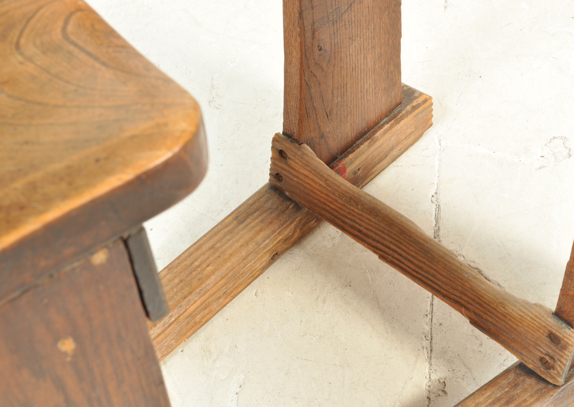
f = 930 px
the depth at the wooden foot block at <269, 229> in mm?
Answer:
932 mm
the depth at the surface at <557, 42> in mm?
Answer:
1125 mm
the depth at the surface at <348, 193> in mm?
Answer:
887 mm
